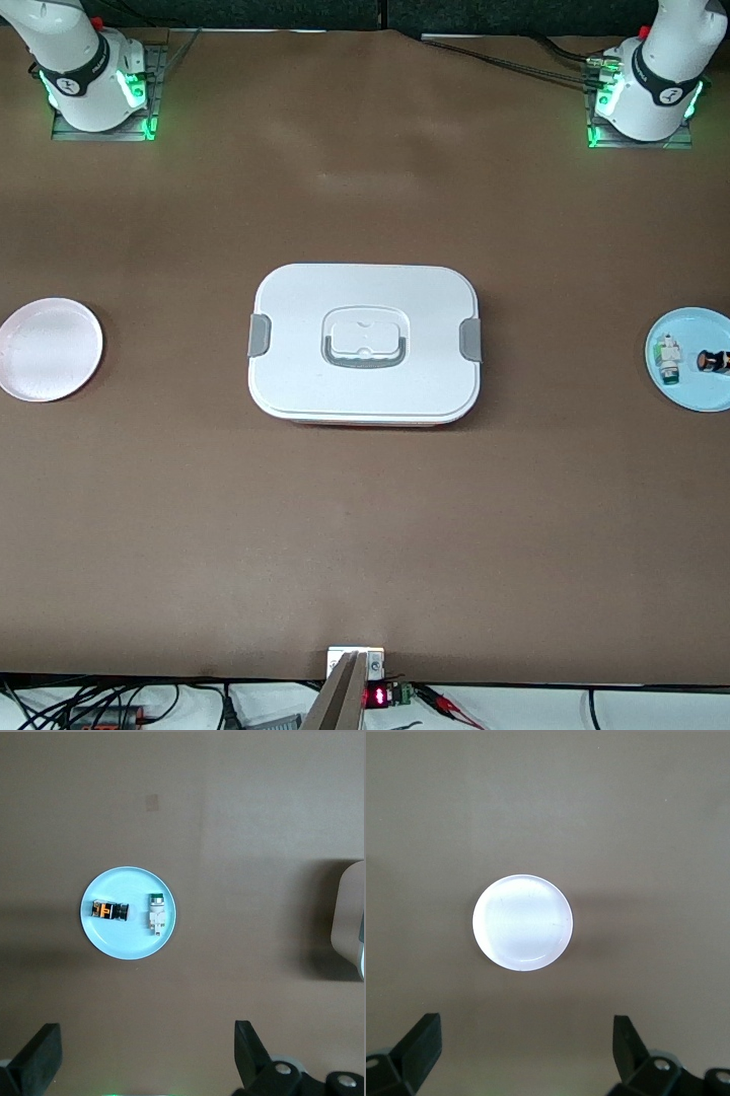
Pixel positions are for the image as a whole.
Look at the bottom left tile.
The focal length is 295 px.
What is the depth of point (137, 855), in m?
0.571
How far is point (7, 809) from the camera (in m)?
0.549
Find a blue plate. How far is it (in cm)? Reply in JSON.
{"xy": [125, 945], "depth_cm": 60.2}
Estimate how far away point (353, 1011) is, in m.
0.647
